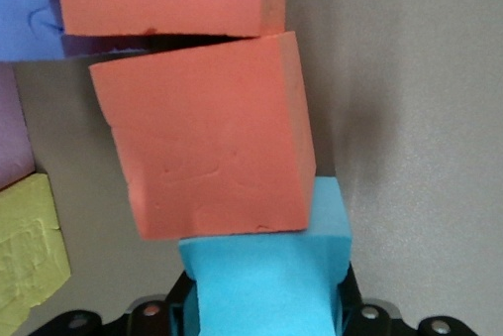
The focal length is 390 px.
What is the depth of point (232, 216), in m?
0.123
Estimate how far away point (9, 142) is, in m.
0.178
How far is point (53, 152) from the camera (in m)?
0.191
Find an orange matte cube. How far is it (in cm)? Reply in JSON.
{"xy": [209, 121], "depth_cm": 11.4}
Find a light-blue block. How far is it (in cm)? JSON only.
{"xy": [268, 302], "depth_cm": 13.5}
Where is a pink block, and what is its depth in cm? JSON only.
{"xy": [5, 161], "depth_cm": 17.5}
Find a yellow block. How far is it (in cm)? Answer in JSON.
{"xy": [22, 266], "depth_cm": 18.0}
